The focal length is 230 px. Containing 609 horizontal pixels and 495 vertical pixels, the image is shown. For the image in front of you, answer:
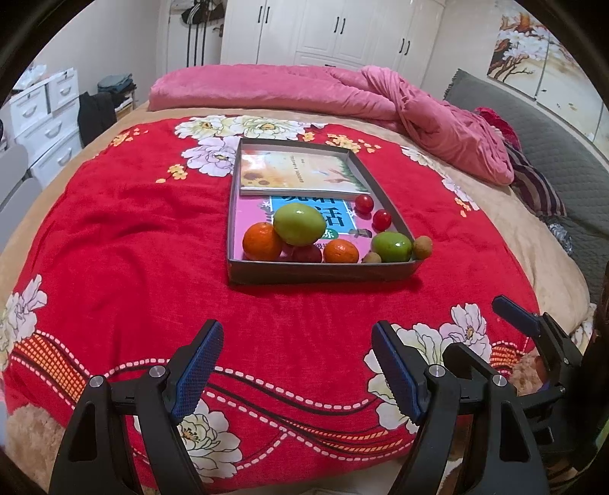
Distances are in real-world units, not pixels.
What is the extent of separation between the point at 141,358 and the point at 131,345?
1.8 cm

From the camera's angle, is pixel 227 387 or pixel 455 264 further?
pixel 455 264

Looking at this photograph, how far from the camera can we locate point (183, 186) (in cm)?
29.8

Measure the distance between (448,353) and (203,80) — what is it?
0.934 metres

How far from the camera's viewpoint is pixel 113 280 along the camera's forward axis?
194 mm

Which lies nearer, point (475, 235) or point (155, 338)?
point (155, 338)

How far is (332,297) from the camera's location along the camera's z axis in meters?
0.240

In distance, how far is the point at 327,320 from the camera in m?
0.223

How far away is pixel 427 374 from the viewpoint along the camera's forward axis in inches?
2.77

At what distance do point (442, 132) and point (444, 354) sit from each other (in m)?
0.754

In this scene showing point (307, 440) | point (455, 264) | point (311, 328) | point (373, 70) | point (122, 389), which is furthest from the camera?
point (373, 70)

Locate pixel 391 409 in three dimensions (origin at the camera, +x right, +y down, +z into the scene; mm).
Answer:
(86, 140, 177)

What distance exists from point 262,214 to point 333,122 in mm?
551

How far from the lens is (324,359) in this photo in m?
0.198

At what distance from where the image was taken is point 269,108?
65.5 centimetres

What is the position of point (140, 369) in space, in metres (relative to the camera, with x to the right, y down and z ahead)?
(-0.141, 0.097, 0.156)

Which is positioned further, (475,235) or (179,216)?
(475,235)

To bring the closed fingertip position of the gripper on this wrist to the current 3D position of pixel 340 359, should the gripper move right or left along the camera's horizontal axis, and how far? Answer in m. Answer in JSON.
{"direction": "right", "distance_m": 0.037}

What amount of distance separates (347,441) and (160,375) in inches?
6.87

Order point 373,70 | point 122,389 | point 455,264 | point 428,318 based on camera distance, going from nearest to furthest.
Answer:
point 122,389 → point 428,318 → point 455,264 → point 373,70

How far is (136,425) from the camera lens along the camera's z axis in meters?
0.126

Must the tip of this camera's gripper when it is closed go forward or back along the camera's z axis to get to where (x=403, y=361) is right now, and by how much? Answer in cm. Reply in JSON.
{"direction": "back", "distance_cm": 5.0}

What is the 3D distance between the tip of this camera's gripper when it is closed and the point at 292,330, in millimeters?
85

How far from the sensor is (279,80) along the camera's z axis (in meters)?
0.653

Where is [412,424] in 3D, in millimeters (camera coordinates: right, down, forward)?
(112, 163, 172)

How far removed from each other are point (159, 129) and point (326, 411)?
0.616 meters

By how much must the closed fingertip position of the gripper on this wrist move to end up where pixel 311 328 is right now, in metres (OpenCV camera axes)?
(0.012, 0.029, 0.085)
